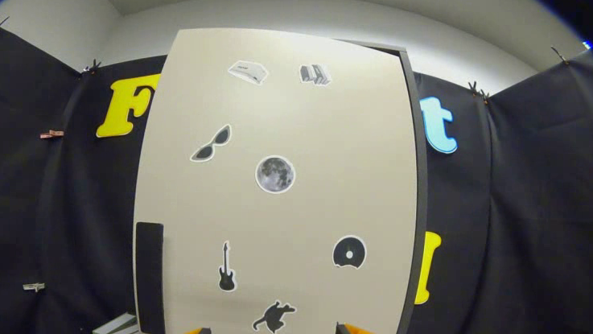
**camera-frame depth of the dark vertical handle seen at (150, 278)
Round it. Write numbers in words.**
Twenty-five centimetres

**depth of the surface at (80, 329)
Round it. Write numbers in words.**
Fifty-eight centimetres

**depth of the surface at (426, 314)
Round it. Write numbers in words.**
Seventy-six centimetres

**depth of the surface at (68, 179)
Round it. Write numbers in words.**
Seventy-seven centimetres

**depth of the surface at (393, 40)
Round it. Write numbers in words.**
One hundred seven centimetres

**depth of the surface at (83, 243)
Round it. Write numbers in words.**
Seventy centimetres

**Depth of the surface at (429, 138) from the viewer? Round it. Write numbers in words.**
Ninety-two centimetres

